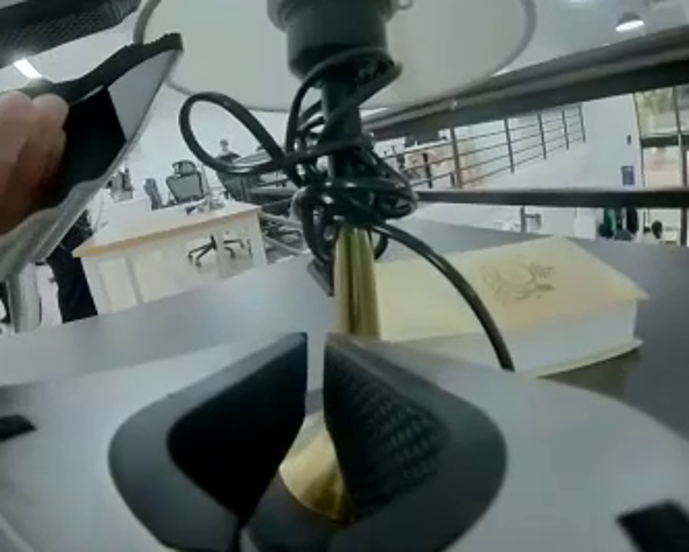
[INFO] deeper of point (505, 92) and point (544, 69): point (505, 92)
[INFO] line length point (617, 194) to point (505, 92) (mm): 254
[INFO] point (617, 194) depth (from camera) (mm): 415
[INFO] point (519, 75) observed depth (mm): 409
